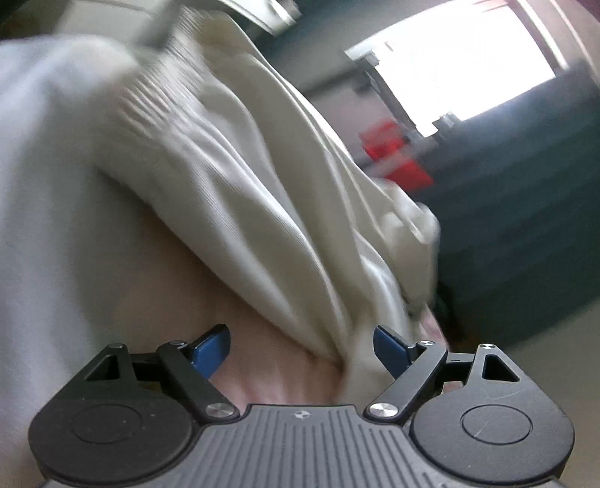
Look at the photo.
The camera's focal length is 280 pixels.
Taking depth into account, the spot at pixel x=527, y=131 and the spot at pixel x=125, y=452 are 1.89 m apart.
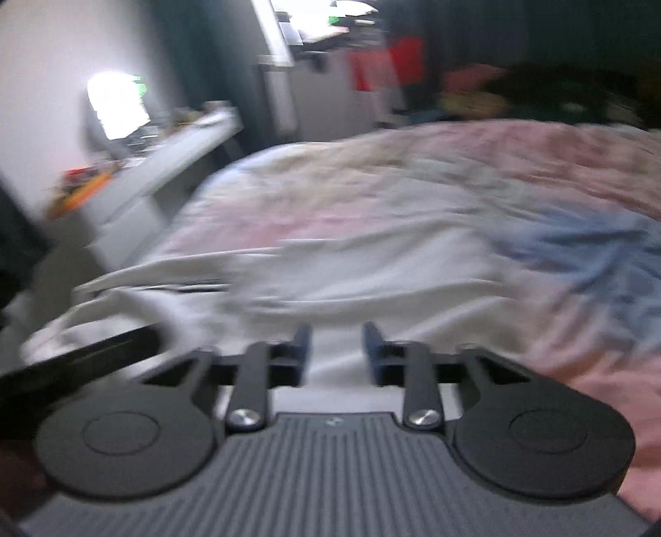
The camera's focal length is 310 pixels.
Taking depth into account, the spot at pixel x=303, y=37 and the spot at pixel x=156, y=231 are 1.34 m apart.
